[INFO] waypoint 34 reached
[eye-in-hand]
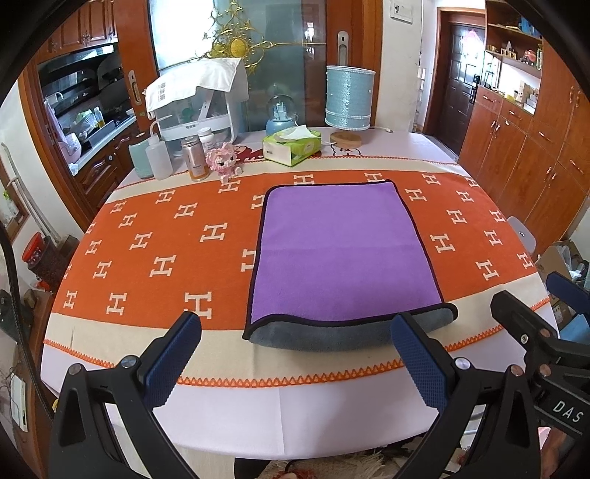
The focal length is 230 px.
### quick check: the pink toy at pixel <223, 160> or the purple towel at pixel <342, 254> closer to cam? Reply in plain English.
That would be the purple towel.

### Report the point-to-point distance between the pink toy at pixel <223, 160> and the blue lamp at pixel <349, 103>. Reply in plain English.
It's about 36.1 cm.

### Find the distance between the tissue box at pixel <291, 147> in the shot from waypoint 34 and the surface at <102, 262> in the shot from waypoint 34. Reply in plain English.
Somewhere around 51.0 cm.

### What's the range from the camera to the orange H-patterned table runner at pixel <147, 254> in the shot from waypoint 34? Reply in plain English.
About 37.7 cm from the camera.

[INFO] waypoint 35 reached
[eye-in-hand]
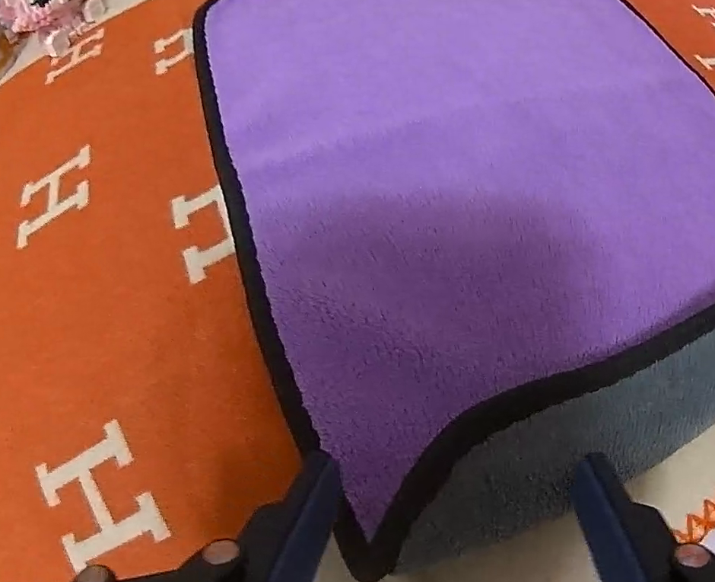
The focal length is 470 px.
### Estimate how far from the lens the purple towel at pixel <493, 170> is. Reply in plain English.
Its depth is about 18.2 cm.

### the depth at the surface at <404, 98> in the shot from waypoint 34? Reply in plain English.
About 64.5 cm.

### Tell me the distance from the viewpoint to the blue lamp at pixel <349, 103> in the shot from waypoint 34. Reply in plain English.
That's 50.2 cm.

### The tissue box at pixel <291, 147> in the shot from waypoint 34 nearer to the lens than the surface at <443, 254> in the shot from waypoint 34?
no

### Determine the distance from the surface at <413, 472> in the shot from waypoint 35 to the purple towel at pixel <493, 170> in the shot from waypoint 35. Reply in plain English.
My estimate is 12.9 cm.

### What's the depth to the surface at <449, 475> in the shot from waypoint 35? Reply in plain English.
10.1 cm, roughly.

